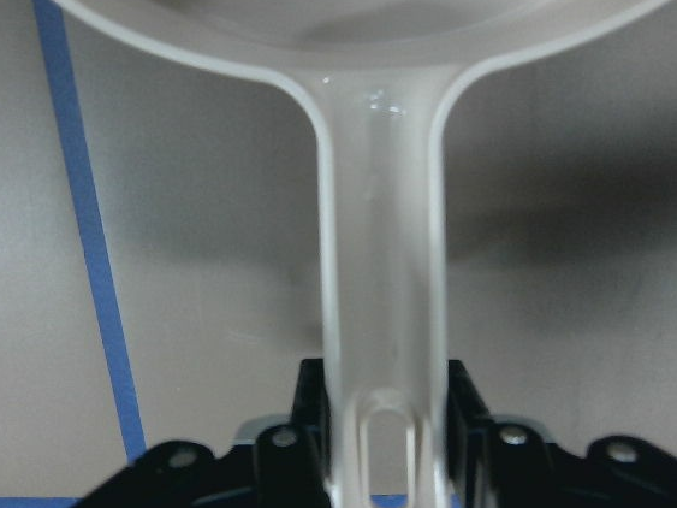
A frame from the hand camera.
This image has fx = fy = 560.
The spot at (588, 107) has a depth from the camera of 19.5 centimetres.
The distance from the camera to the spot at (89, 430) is 24.6 centimetres.
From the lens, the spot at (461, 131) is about 20.0 centimetres away.
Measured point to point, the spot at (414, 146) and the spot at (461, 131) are 5.3 centimetres apart.
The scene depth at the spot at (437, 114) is 14.8 centimetres.
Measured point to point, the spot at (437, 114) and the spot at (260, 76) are 4.7 centimetres apart.
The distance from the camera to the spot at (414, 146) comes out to 15.3 centimetres.
